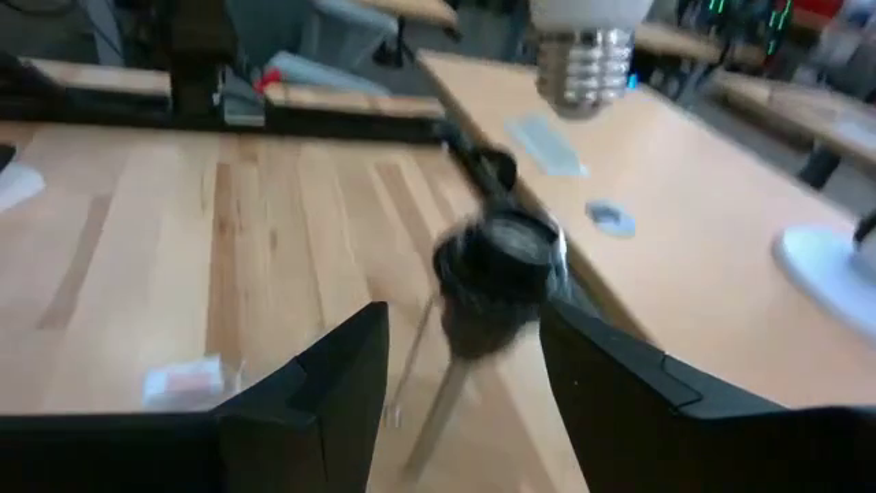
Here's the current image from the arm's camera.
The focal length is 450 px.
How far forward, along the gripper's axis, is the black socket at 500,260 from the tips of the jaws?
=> 3.7 centimeters
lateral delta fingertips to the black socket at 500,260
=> 1.0 centimeters right
